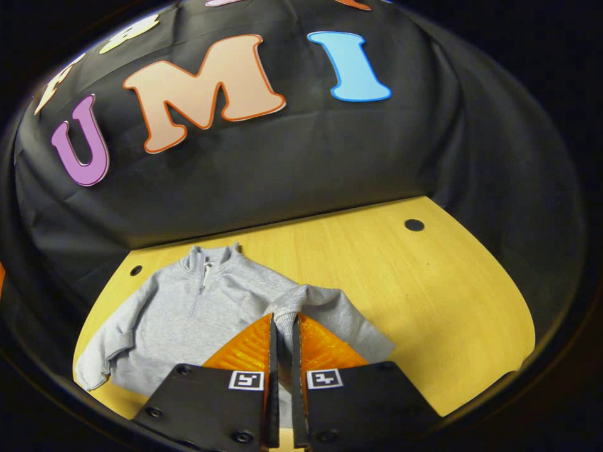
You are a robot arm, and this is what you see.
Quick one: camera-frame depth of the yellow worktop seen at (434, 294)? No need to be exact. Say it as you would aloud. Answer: two hundred ninety-six millimetres
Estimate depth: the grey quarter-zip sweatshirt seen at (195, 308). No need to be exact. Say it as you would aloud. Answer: three hundred fifty-six millimetres
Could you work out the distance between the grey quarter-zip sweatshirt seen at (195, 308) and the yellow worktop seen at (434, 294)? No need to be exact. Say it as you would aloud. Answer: four hundred eighty-six millimetres
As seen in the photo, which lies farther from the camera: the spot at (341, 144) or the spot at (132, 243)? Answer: the spot at (132, 243)
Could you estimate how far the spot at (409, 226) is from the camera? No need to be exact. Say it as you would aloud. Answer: four hundred seventy-seven millimetres
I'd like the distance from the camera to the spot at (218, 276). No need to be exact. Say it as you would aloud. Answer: four hundred seventeen millimetres
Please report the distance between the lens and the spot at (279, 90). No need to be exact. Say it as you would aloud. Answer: three hundred eighty-one millimetres
